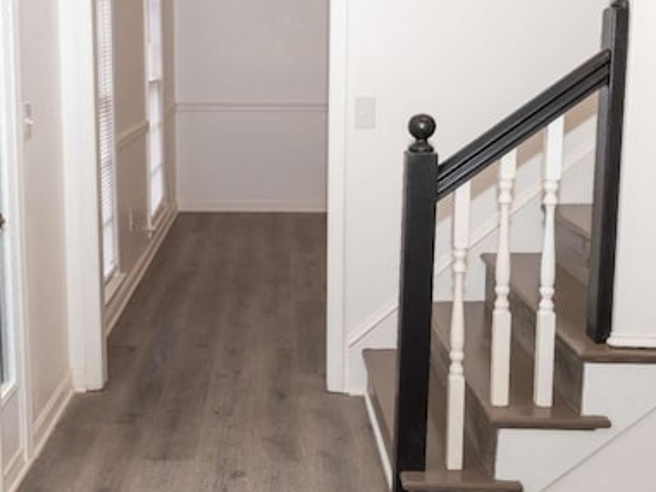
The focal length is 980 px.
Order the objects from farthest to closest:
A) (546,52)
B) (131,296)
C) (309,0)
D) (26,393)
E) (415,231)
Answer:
(309,0), (131,296), (546,52), (26,393), (415,231)

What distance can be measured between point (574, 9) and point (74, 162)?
1.97m

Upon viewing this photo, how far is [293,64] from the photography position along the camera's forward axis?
774 centimetres

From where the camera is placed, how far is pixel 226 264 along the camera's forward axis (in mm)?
6076

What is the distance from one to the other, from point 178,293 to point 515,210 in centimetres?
221

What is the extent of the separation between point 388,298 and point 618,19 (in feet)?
5.40

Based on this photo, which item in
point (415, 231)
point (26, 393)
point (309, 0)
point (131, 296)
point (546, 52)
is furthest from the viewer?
point (309, 0)

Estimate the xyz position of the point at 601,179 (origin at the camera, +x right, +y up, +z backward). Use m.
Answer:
(0.72, 0.18, -2.63)

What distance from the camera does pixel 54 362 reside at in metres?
3.59

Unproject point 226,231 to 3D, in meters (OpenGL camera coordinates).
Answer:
(-0.74, 0.11, -7.09)

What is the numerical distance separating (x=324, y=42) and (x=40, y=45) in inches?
183

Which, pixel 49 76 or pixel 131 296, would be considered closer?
pixel 49 76

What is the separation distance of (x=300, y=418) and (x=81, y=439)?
80cm

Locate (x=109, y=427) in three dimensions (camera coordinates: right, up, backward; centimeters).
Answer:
(-79, -66, -353)

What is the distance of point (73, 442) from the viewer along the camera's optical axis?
339cm

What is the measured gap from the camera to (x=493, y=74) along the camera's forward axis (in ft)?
12.2

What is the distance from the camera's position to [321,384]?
13.3 feet

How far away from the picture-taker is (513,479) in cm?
279

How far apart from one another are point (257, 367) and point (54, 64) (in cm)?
155

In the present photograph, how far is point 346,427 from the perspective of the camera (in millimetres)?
3624

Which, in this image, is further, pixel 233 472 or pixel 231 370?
pixel 231 370

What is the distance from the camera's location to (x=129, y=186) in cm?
558

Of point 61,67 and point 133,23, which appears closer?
point 61,67
